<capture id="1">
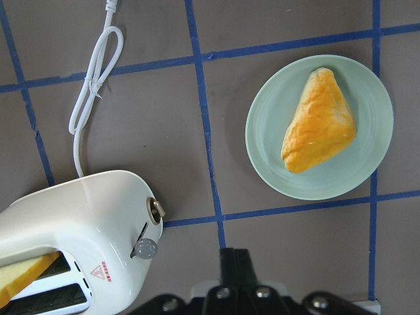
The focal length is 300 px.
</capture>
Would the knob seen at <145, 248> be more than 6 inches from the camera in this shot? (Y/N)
Y.

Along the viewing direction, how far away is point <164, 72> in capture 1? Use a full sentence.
The camera is separated from point <164, 72> in capture 1 by 16.3 inches.

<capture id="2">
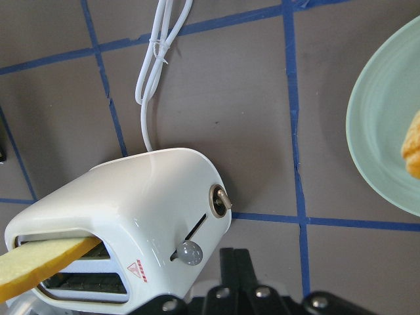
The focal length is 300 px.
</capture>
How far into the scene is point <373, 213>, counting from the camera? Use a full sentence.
Point <373, 213> has a depth from the camera of 13.2 inches.

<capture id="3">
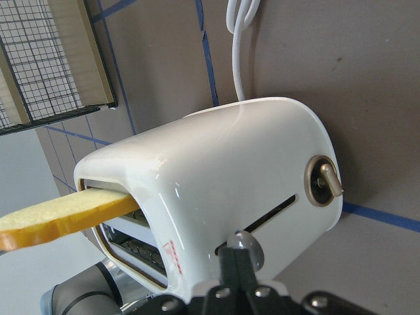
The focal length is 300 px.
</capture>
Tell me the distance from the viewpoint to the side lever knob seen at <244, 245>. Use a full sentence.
The camera depth at the side lever knob seen at <244, 245> is 6.5 inches.

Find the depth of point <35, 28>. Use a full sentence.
From the viewpoint of this photo, point <35, 28> is 26.4 inches away.

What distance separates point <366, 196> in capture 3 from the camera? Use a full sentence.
Point <366, 196> in capture 3 lies at roughly 10.0 inches from the camera.

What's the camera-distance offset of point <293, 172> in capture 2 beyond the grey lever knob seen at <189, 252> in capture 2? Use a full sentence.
Behind the grey lever knob seen at <189, 252> in capture 2, at a greater camera distance, sits point <293, 172> in capture 2, by 3.4 inches.

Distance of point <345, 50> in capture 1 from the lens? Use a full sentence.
Looking through the camera, point <345, 50> in capture 1 is about 15.9 inches away.

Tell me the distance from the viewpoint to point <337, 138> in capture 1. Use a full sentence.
Relative to the camera, point <337, 138> in capture 1 sits at a depth of 15.4 inches.

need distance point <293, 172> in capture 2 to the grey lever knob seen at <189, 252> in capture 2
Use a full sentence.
The actual distance between point <293, 172> in capture 2 and the grey lever knob seen at <189, 252> in capture 2 is close to 6.2 inches.

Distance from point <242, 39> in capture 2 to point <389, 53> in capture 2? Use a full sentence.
The distance separating point <389, 53> in capture 2 and point <242, 39> in capture 2 is roughly 5.5 inches.

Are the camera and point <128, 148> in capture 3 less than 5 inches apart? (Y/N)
N.

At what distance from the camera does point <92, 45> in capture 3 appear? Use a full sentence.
The depth of point <92, 45> in capture 3 is 20.9 inches.

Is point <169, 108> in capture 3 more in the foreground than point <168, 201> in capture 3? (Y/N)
N.

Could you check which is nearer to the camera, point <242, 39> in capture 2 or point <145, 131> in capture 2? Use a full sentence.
When point <242, 39> in capture 2 and point <145, 131> in capture 2 are compared by distance to the camera, the closer is point <242, 39> in capture 2.

